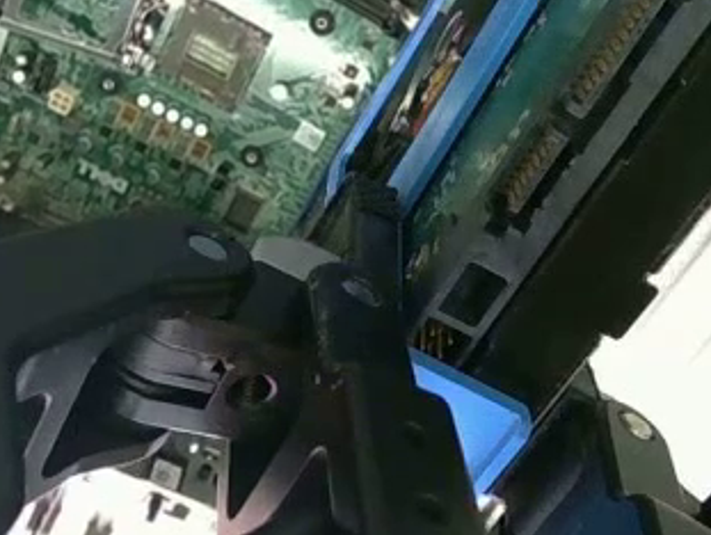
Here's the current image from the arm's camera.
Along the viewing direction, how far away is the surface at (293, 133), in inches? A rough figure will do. 18 inches.
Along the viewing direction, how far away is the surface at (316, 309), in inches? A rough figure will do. 4 inches.
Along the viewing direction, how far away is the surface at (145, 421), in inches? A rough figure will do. 4 inches.
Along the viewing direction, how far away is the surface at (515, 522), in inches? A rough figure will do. 5 inches.
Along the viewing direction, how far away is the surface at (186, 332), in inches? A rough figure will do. 4 inches.
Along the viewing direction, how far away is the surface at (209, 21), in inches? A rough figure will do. 16 inches.
